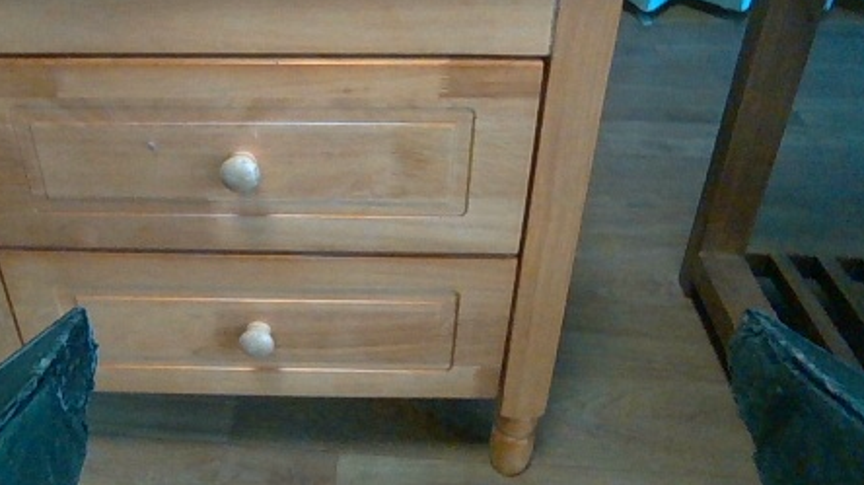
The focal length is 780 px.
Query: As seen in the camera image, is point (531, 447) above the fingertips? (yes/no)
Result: no
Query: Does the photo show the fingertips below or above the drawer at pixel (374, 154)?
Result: below
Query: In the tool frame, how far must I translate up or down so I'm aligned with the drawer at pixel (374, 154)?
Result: 17.8cm down
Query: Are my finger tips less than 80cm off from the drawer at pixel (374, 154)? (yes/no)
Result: yes
